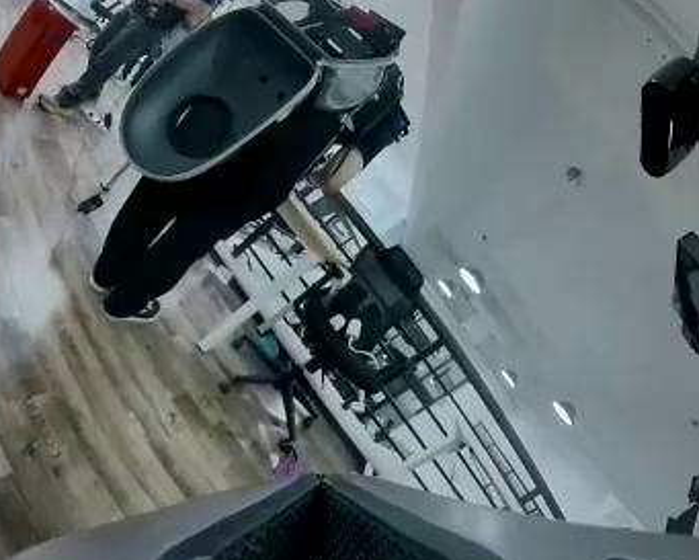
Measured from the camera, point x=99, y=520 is 1.5 feet away.
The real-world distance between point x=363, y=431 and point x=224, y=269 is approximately 5.1 feet.
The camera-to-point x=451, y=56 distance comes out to 6.5 feet.
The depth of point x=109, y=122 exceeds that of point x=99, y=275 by 3.3 feet.
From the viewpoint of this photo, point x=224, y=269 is 7.1 feet away.
